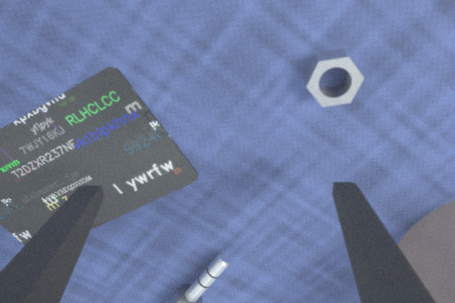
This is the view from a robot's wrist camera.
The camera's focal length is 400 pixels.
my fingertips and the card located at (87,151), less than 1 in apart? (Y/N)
N
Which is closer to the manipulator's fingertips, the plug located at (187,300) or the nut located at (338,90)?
nut
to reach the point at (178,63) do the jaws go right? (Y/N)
N
